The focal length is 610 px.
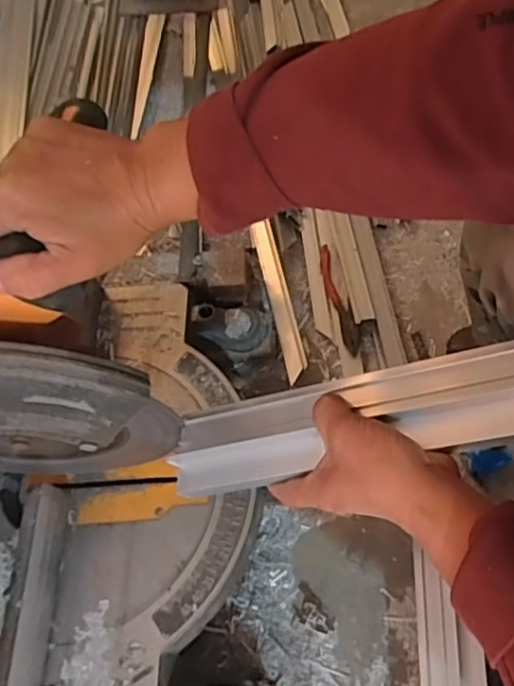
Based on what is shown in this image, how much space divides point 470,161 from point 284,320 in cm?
58.5

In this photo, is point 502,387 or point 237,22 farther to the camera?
point 237,22

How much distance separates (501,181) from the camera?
287 mm

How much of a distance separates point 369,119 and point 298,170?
50 mm

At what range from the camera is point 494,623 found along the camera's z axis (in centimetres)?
30.9

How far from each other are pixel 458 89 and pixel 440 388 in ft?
0.674

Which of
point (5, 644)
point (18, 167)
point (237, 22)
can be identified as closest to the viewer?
point (18, 167)

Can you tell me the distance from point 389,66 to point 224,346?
54.1cm

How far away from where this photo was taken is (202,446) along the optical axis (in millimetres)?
492

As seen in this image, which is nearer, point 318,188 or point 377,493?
point 318,188

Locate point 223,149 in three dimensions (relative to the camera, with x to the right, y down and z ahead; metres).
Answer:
(-0.016, -0.105, 0.335)

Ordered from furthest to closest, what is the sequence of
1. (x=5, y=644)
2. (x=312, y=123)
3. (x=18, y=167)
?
1. (x=5, y=644)
2. (x=18, y=167)
3. (x=312, y=123)

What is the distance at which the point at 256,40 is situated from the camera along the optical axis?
1.124m

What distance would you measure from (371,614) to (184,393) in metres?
0.328

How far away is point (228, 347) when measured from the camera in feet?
2.599

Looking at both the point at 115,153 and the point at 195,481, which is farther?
the point at 195,481

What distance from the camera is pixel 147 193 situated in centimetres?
37.0

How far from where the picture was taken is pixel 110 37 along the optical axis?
42.16 inches

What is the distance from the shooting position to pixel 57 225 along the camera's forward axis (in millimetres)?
361

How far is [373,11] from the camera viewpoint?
1141mm

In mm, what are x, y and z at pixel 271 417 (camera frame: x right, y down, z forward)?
(13, 56, 470)

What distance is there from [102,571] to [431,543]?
0.386m

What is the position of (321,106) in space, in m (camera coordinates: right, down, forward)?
(0.033, -0.120, 0.305)
